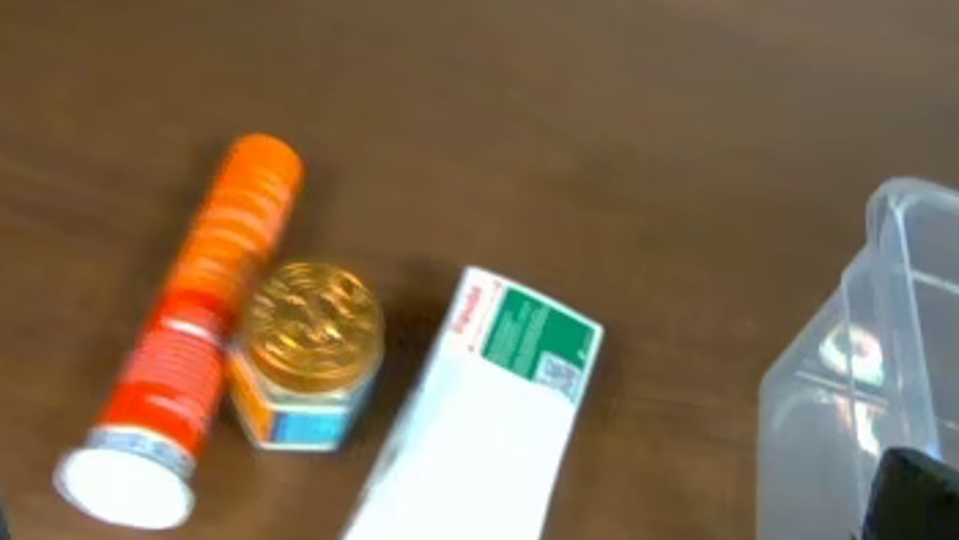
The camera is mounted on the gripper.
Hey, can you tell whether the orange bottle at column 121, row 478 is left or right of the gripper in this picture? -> left
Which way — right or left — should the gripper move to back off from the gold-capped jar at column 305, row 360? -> right
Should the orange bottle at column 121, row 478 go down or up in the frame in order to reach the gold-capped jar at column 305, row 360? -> up
